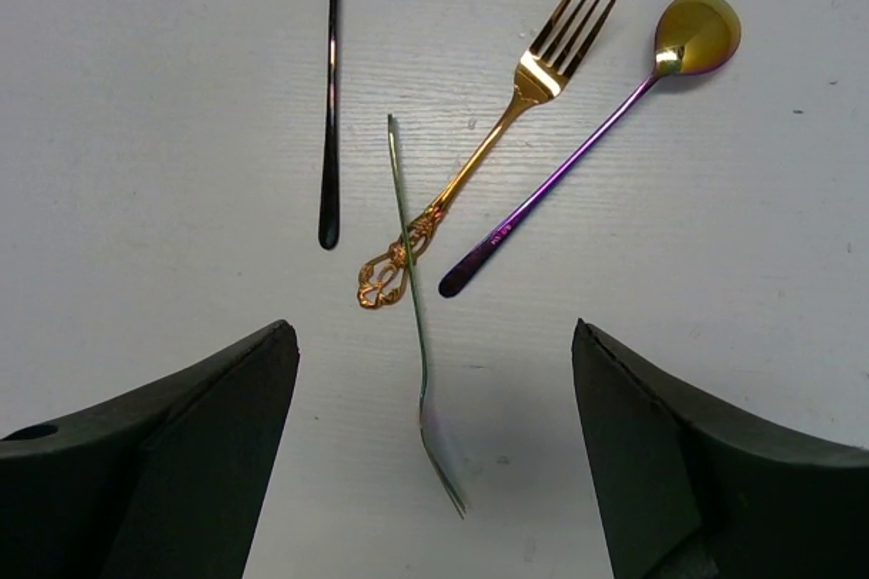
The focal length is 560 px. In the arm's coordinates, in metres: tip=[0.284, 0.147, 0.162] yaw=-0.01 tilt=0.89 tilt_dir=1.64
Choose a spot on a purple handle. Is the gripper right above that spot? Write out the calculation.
Purple handle: at (464, 271)
Spot straight below the gripper: (474, 303)
Error right in the picture ≈ -0.005 m
Error up in the picture ≈ 0.017 m
Picture right, in the arm's axes = (cos(yaw), sin(yaw)) = (cos(-0.01), sin(-0.01)) = (1.000, -0.010)
Picture up, in the arm's axes = (-sin(yaw), cos(yaw)) = (0.010, 1.000)
Move = error right × picture right + error up × picture up = -0.005 × (1.000, -0.010) + 0.017 × (0.010, 1.000) = (-0.005, 0.017) m
Goal = tip + move = (0.284, 0.147) + (-0.005, 0.017) = (0.279, 0.164) m
Length of the move = √((-0.005)² + 0.017²) = 0.018 m
Lined up (within 0.02 m)? 0.018 < 0.02, so yes
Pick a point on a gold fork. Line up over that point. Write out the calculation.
Gold fork: at (544, 72)
Spot straight below the gripper: (474, 303)
Error right in the picture ≈ 0.037 m
Error up in the picture ≈ 0.120 m
Picture right, in the arm's axes = (cos(yaw), sin(yaw)) = (cos(-0.01), sin(-0.01)) = (1.000, -0.010)
Picture up, in the arm's axes = (-sin(yaw), cos(yaw)) = (0.010, 1.000)
Move = error right × picture right + error up × picture up = 0.037 × (1.000, -0.010) + 0.120 × (0.010, 1.000) = (0.038, 0.120) m
Goal = tip + move = (0.284, 0.147) + (0.038, 0.120) = (0.322, 0.267) m
Length of the move = √(0.038² + 0.120²) = 0.126 m
Lined up before moving (within 0.02 m)? 0.126 ≥ 0.02, so no
